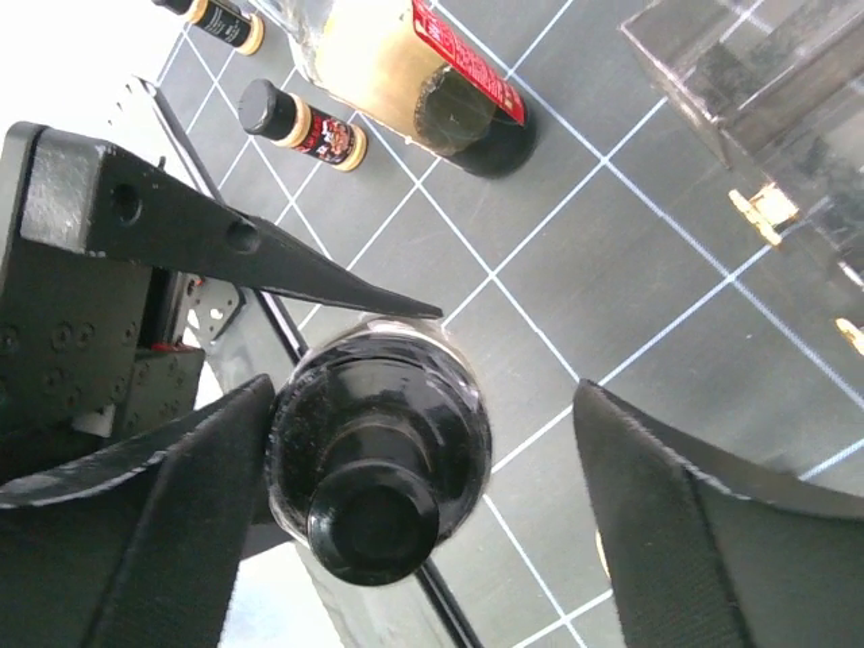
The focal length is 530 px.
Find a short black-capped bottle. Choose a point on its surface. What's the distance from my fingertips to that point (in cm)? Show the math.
Where the fingertips would meet: at (424, 387), depth ~ 14.9 cm
Short black-capped bottle: at (272, 114), depth ~ 38.0 cm
Forward = object depth - fingertip depth = 38.0 - 14.9 = 23.1 cm
Right of the fingertips ~ -11.4 cm
Down from the fingertips ~ -16.9 cm
Distance = sqrt(forward**2 + right**2 + down**2) = sqrt(23.1**2 + (-11.4)**2 + (-16.9)**2) = 30.8 cm
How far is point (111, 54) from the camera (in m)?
0.673
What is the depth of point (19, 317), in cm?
9.8
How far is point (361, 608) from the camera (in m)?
0.436
